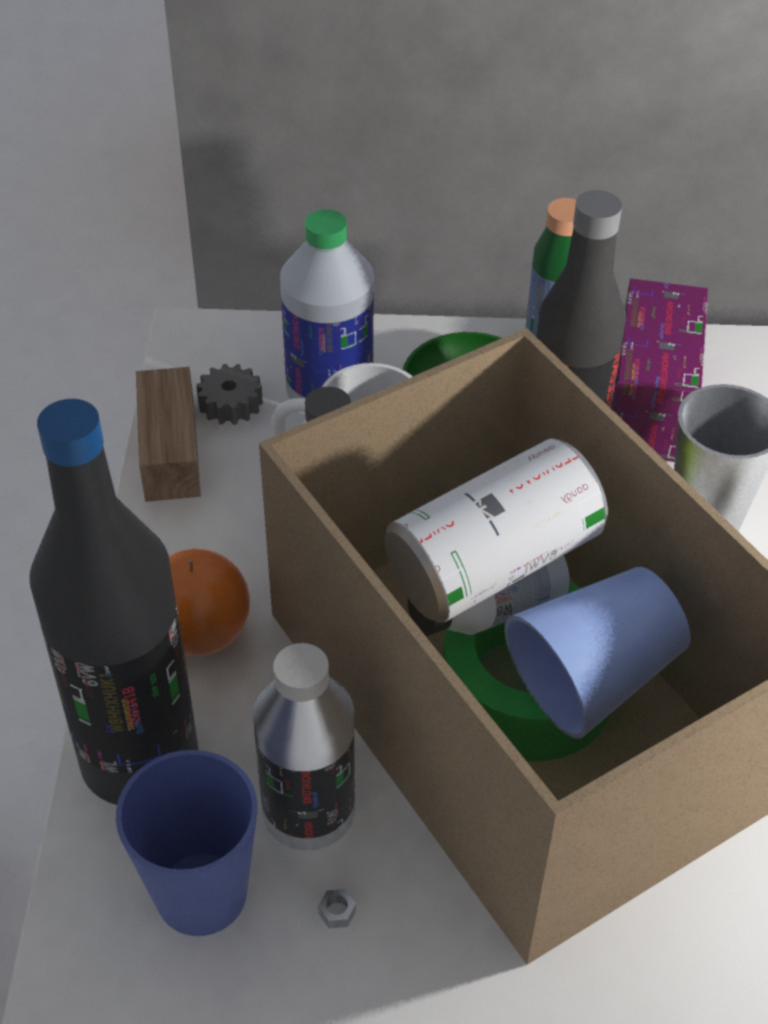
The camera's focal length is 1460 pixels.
The box seen at [659, 359] is farther from the camera than the spot at pixel [499, 470] by 0.212 m.
Relative to the camera, the can seen at [496, 529] sits at a depth of 0.838 m.
The camera is separated from the bottle seen at [107, 612] by 0.767 m.
In this image, the spot at pixel [754, 130] is behind the spot at pixel [382, 483] by roughly 0.386 m.
Along the camera's viewing axis, the spot at pixel [317, 339] is 1.081 m out.
The scene depth at the spot at pixel [209, 883] is 0.789 m.
Comparing the spot at pixel [13, 718] and the spot at pixel [465, 985], the smaller distance from the camera belongs to the spot at pixel [465, 985].
